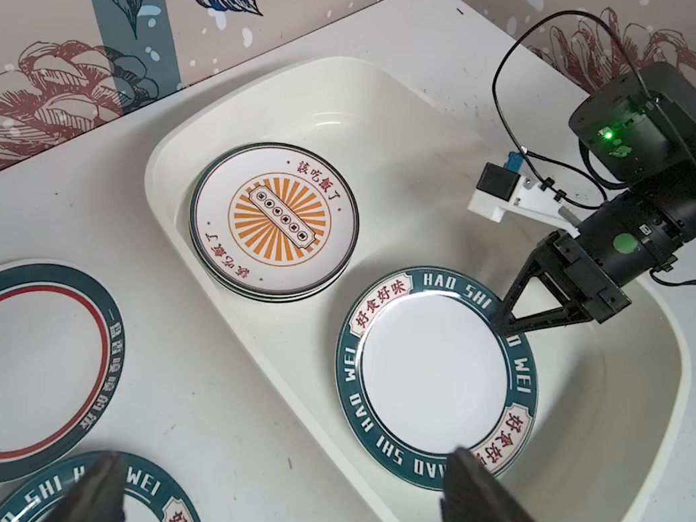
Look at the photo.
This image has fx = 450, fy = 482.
[request] What is the fingertip distance to the plate at (439, 384), in millimetres? Tell me briefly.
[reply] About 383mm.
